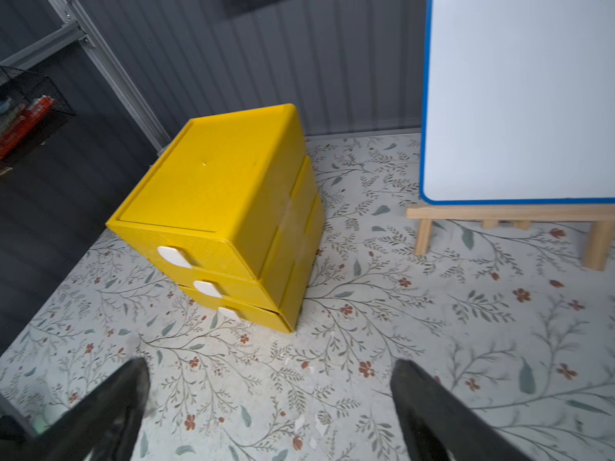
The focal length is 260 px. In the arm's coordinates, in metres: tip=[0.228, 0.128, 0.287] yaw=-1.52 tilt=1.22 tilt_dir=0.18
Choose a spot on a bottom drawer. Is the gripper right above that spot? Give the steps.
Bottom drawer: pixel (282, 322)
Going straight down, the gripper lands at: (357, 444)
Error right in the image ≈ -0.069 m
Error up in the image ≈ 0.121 m
Image right, in the arm's axes = (cos(yaw), sin(yaw)) = (cos(-1.52), sin(-1.52)) = (0.051, -0.999)
Image up, in the arm's axes = (-sin(yaw), cos(yaw)) = (0.999, 0.051)
Move = error right × image right + error up × image up = -0.069 × (0.051, -0.999) + 0.121 × (0.999, 0.051) = (0.117, 0.075) m
Target = tip + move = (0.228, 0.128) + (0.117, 0.075) = (0.345, 0.203) m
Distance to move = √(0.117² + 0.075²) = 0.139 m
Lined up (within 0.02 m)? 0.139 ≥ 0.02, so no
